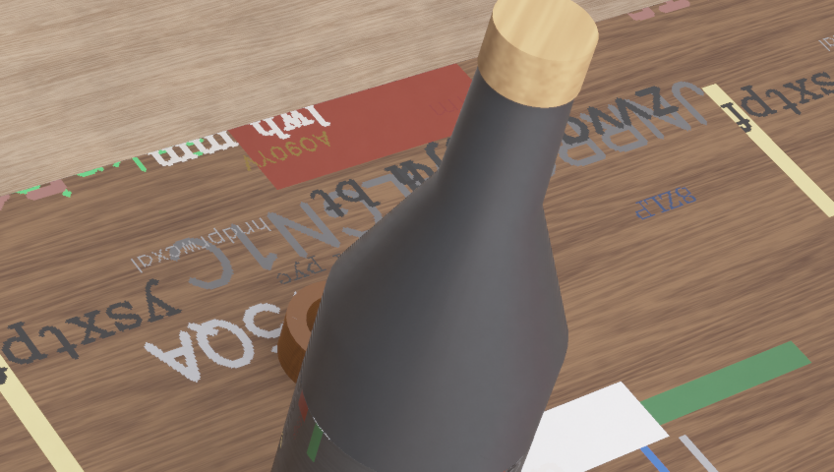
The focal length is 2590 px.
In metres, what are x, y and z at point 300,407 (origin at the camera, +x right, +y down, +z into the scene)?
(-0.036, 0.053, 0.801)

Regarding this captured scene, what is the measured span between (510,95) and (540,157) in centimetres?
2.5

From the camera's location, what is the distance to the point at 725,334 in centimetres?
108.4

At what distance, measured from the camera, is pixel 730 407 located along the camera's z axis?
105.3 cm

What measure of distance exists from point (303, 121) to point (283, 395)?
16.2cm

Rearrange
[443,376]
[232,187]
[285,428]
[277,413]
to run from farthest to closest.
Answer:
[232,187], [277,413], [285,428], [443,376]

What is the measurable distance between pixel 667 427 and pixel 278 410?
0.522 feet

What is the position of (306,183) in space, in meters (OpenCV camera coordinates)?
(-0.047, -0.022, 1.092)

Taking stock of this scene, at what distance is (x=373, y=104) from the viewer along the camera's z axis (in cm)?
113.8

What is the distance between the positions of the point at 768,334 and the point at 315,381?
0.352 meters

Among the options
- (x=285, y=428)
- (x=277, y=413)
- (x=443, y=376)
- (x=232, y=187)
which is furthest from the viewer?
(x=232, y=187)

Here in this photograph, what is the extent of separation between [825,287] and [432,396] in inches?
15.86

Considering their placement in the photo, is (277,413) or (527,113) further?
(277,413)

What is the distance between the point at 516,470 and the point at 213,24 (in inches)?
64.12

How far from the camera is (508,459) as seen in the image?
790 millimetres

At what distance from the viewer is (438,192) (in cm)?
74.5

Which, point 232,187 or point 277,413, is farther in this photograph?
point 232,187

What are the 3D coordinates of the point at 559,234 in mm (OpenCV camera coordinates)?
(61, -1, 1105)

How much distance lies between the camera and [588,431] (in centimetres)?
102.5

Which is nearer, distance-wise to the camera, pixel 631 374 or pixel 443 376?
pixel 443 376

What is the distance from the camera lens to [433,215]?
2.444ft

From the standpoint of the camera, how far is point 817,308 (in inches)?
43.66

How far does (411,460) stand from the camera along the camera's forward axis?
775mm
